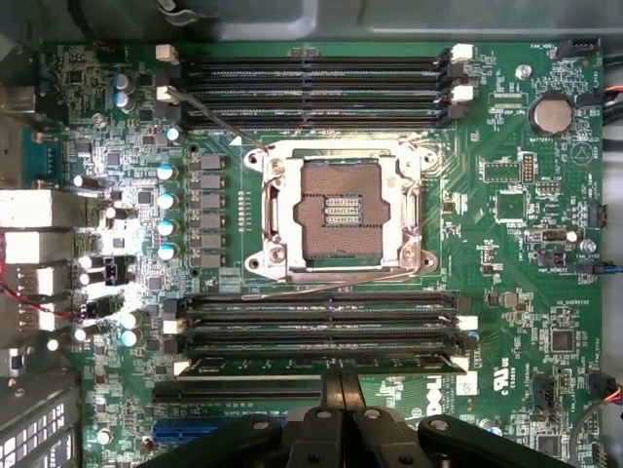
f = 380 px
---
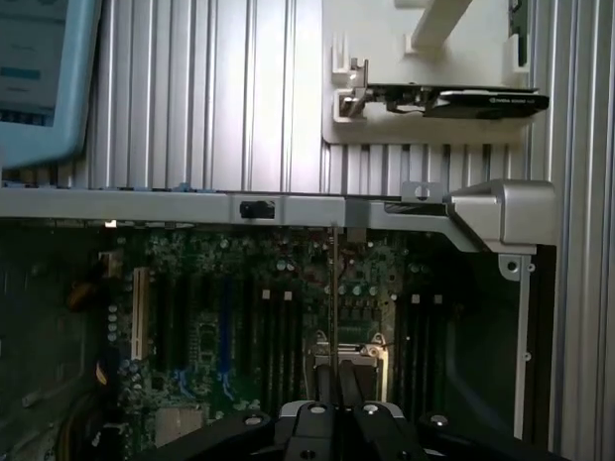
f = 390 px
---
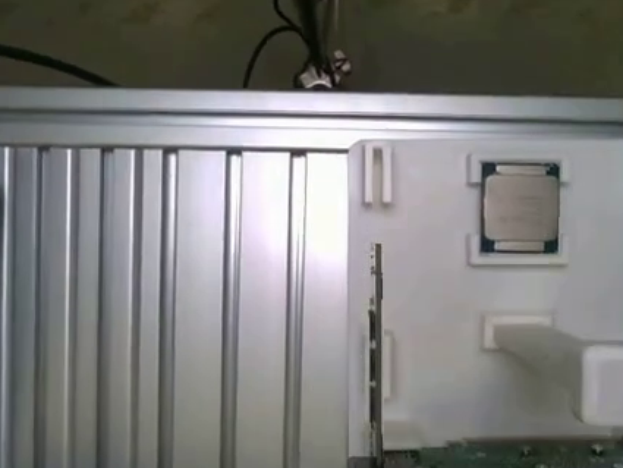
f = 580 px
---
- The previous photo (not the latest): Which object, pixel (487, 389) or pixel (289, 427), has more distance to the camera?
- pixel (487, 389)
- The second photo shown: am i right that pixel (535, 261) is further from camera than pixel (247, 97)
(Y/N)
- N
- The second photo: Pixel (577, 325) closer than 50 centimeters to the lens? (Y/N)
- Y
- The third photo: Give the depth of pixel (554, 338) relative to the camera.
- 25.7 centimeters
